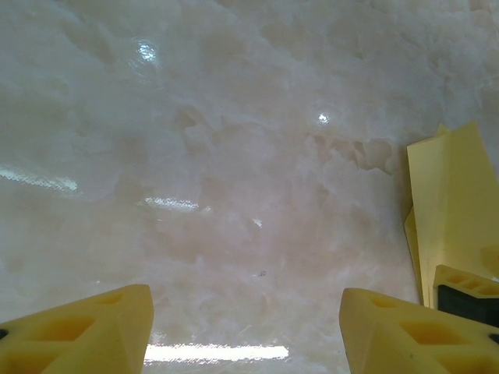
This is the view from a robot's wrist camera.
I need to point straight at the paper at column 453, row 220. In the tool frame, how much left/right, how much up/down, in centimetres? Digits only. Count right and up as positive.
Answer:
[17.3, -6.3]
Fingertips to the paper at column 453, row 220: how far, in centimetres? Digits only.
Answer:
23.7
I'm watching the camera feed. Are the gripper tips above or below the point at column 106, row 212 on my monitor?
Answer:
below
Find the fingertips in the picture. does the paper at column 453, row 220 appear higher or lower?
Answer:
higher
